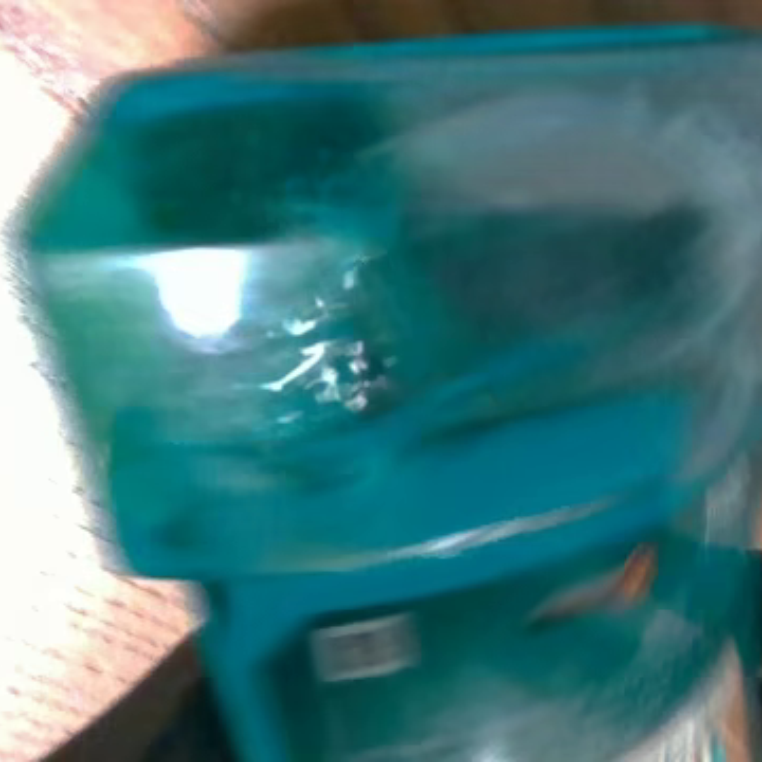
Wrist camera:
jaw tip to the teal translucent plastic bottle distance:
3.5 cm
